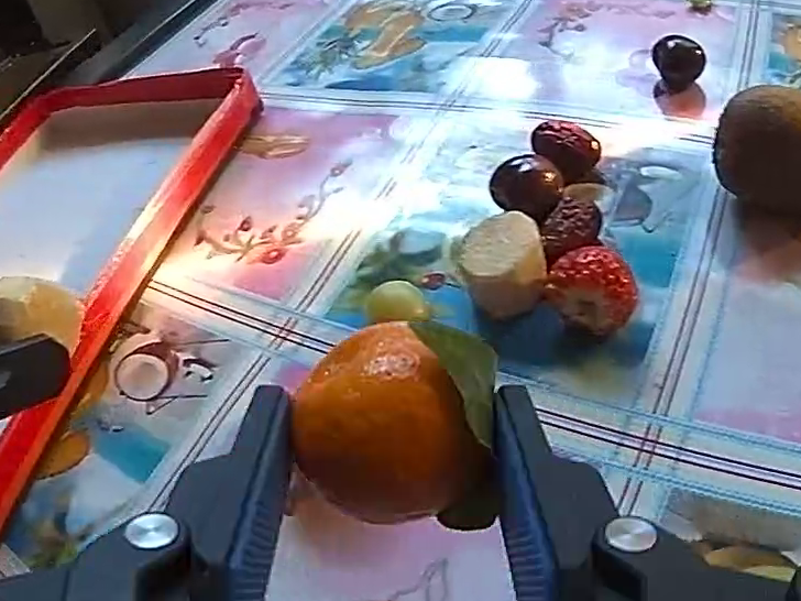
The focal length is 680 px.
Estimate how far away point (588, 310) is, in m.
0.21
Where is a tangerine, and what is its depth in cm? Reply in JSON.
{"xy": [384, 438], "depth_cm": 10.3}
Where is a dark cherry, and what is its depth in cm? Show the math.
Position in the image: (525, 185)
Edge pixels: (493, 172), (560, 196)
Size in pixels = √((560 − 493)² + (196 − 172)²) = 71 px
Actual size ≈ 2.8 cm
Distance from the camera = focal length × actual size / size in pixels = 680 × 2.8 / 71 = 26.8 cm
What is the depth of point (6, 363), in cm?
16.3
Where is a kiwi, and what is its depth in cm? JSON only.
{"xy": [788, 151], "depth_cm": 21.0}
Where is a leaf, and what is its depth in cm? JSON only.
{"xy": [470, 364], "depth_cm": 11.4}
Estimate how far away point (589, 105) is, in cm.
30.8
